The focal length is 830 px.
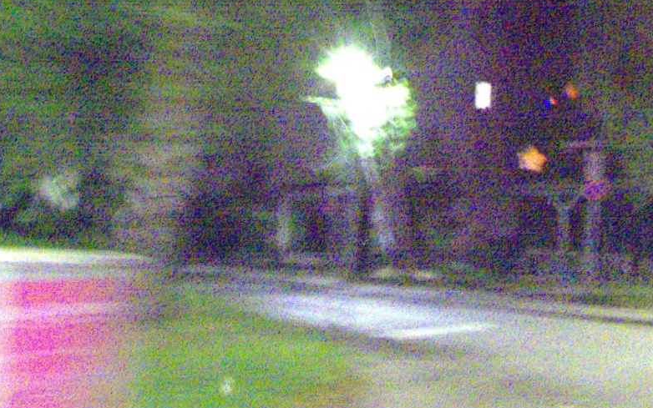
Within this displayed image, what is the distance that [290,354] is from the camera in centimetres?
719

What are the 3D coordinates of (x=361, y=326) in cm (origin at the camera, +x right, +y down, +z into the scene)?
(55, 186, 1310)

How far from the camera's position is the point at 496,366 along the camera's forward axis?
9.31 m

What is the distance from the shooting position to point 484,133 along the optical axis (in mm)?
37234

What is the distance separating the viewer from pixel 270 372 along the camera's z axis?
643 centimetres

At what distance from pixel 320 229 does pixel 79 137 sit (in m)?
28.4

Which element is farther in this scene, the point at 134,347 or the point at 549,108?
the point at 549,108

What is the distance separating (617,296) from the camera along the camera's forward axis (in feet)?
66.1

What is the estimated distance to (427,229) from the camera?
2645cm

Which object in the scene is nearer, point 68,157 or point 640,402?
point 68,157

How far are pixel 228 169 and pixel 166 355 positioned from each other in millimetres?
32613

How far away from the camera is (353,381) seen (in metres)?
7.29

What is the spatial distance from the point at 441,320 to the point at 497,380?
5976 millimetres

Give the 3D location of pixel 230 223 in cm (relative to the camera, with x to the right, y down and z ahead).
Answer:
(-388, 76, 3315)

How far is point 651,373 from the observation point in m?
9.94

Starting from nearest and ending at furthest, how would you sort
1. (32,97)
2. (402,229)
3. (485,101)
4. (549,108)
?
(32,97) → (402,229) → (549,108) → (485,101)

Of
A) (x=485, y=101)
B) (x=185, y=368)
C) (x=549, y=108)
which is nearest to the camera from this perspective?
(x=185, y=368)

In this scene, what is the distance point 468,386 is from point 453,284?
13962 mm

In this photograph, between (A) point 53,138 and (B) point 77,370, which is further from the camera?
(A) point 53,138

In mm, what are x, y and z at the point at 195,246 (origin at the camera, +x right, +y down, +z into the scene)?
(-5326, 1661, 33256)

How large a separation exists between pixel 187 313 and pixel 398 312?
7.63 meters

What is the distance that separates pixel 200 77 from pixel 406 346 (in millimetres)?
4800

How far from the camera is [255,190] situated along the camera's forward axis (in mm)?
35465
